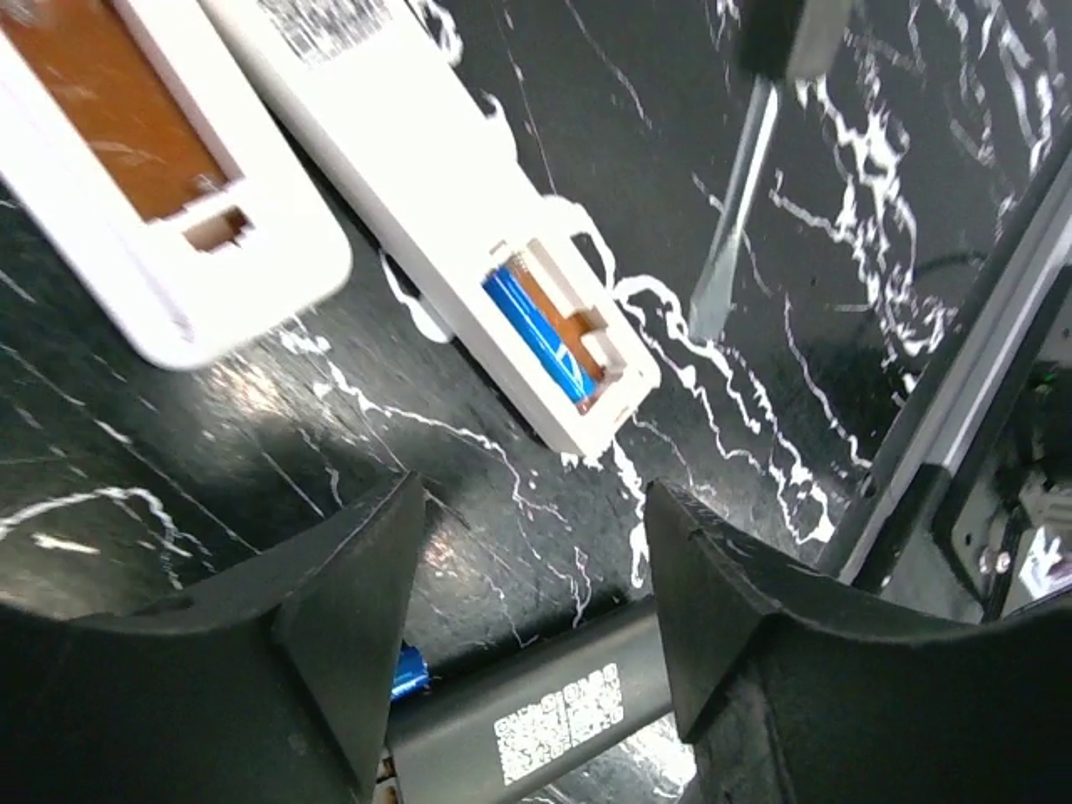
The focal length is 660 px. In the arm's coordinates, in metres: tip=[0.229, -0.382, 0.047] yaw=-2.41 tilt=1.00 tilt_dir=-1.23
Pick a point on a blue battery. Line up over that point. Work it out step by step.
Blue battery: at (505, 288)
Spot straight below the gripper: (463, 480)
Error right in the picture ≈ 0.000 m
Error up in the picture ≈ 0.050 m
Picture right, in the arm's axes = (cos(yaw), sin(yaw)) = (cos(-2.41), sin(-2.41)) = (-0.744, -0.668)
Picture up, in the arm's axes = (-sin(yaw), cos(yaw)) = (0.668, -0.744)
Move = error right * picture right + error up * picture up = 0.000 * (-0.744, -0.668) + 0.050 * (0.668, -0.744) = (0.033, -0.037) m
Target = tip + move = (0.229, -0.382) + (0.033, -0.037) = (0.262, -0.419) m
Length of the move = sqrt(0.033^2 + (-0.037)^2) = 0.050 m
Lined up to begin with (within 0.02 m)? 0.050 >= 0.02, so no
